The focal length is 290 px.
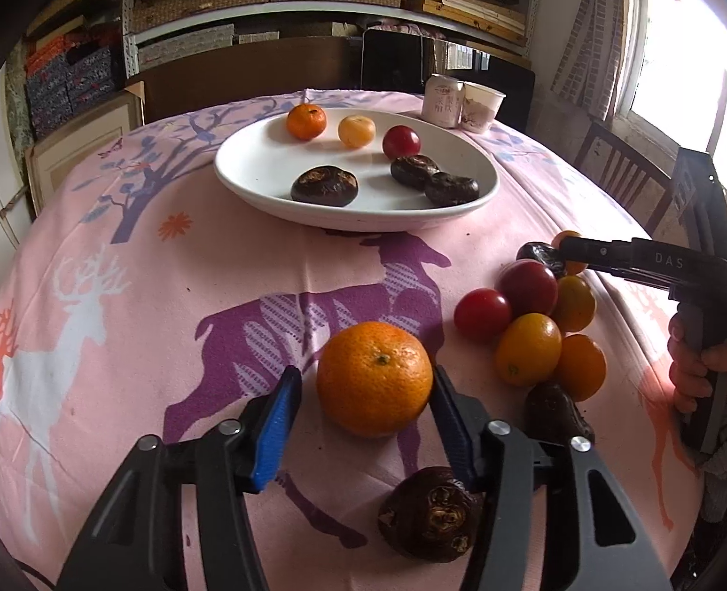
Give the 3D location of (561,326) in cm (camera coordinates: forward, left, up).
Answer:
(15.4, -12.7, -1.9)

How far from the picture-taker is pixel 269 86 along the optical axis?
33.70 inches

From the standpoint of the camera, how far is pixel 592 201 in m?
0.301

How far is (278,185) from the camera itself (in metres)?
0.224

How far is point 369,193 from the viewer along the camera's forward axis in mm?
225

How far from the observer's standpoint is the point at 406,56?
5.977ft

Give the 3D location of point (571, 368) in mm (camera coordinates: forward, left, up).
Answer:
(116, -105, -36)

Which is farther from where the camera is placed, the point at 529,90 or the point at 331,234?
the point at 529,90

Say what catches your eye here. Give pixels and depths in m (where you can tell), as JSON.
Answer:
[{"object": "can", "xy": [442, 107], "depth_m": 0.381}, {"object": "mandarin", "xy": [306, 122], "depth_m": 0.269}, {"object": "large orange", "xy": [374, 377], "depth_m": 0.096}, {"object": "wooden chair", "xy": [621, 180]}, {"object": "dark fruit", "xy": [433, 514], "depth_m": 0.079}, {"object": "white oval plate", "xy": [320, 217], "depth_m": 0.160}]

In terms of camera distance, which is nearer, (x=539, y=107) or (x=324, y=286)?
(x=324, y=286)

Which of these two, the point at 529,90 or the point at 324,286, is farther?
the point at 529,90

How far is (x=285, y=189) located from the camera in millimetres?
220

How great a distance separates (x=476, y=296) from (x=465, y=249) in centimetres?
7.3

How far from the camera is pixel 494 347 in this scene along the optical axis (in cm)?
15.1

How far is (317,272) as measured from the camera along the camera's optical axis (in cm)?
17.4

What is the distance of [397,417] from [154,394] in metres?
0.120

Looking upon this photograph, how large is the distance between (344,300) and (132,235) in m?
0.196

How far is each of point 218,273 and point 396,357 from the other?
5.03 inches
